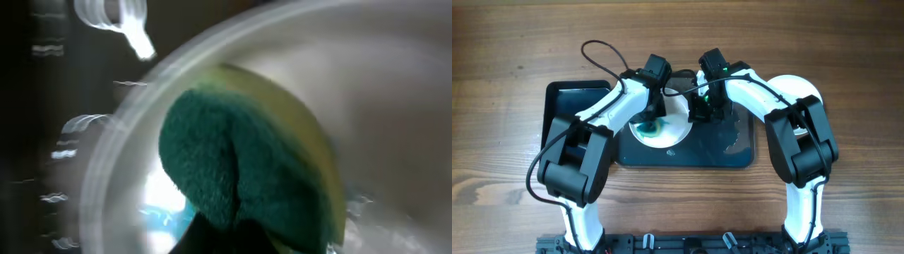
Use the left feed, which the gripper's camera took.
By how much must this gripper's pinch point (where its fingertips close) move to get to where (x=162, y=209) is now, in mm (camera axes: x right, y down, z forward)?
(-29, 4, 10)

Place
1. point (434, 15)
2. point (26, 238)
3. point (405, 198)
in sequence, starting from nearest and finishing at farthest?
1. point (434, 15)
2. point (405, 198)
3. point (26, 238)

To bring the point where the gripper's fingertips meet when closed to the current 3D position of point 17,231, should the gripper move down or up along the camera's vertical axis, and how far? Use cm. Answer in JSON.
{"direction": "down", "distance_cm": 2.0}

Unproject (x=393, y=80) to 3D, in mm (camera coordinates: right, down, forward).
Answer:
(61, -17, 83)

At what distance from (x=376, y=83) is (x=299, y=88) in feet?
0.090

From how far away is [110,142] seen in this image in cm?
9.7

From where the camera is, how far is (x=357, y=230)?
102mm

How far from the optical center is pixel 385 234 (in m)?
0.102

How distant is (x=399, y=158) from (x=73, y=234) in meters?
0.155

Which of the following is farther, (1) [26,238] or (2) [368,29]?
(1) [26,238]

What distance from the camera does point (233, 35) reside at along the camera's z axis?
0.082 metres

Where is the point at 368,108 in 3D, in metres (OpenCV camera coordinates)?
(0.054, -0.007, 0.086)

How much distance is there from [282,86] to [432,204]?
0.083 m

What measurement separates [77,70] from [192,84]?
47mm

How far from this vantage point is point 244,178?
3.23 inches

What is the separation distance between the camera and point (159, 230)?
0.109 meters

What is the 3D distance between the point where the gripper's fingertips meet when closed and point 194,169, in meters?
0.023

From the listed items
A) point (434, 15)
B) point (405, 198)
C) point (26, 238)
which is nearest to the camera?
point (434, 15)

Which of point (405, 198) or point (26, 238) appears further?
point (26, 238)

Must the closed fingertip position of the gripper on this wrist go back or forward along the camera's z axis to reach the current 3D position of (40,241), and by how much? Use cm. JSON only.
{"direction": "forward", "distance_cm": 2.2}

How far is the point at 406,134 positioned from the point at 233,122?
0.068 m

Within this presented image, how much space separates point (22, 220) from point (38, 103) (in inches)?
2.57

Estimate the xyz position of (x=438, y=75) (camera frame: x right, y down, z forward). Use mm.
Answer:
(76, -19, 81)

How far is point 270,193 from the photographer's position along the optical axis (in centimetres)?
8.2

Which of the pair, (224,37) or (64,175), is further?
(64,175)

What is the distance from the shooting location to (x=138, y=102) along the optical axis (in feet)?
0.299

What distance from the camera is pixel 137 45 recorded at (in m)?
0.085
